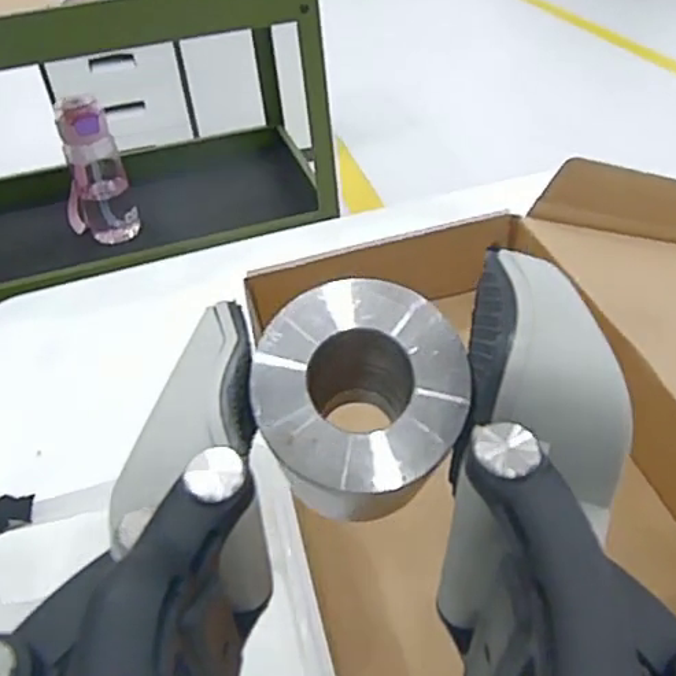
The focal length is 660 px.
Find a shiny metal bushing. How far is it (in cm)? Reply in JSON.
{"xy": [359, 340], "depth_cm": 11.9}
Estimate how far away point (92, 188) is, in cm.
97.3
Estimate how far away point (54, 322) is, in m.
0.57
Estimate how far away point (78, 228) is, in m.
1.03
